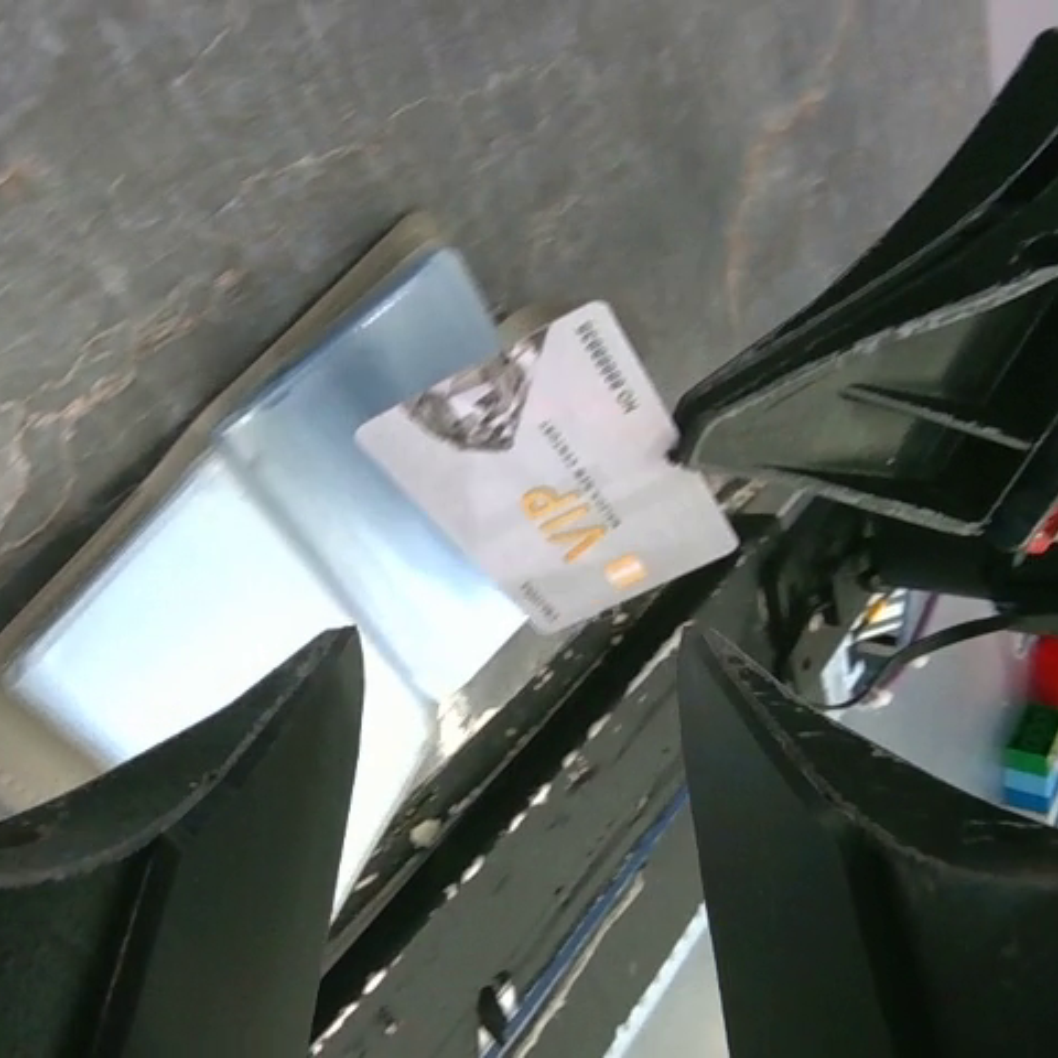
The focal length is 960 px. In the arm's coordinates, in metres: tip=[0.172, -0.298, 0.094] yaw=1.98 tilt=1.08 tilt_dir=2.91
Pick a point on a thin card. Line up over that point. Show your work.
Thin card: pixel (525, 446)
Spot straight below the gripper: (261, 600)
Offset right in the picture ≈ 0.035 m
Offset up in the picture ≈ 0.031 m
Picture right, in the arm's axes = (cos(yaw), sin(yaw)) = (cos(1.98), sin(1.98)) = (-0.398, 0.917)
Picture up, in the arm's axes = (-sin(yaw), cos(yaw)) = (-0.917, -0.398)
Move = offset right × picture right + offset up × picture up = 0.035 × (-0.398, 0.917) + 0.031 × (-0.917, -0.398) = (-0.042, 0.020) m
Goal = tip + move = (0.172, -0.298) + (-0.042, 0.020) = (0.130, -0.278) m
Length of the move = √((-0.042)² + 0.020²) = 0.047 m
Already lined up (within 0.02 m)? 0.047 ≥ 0.02, so no
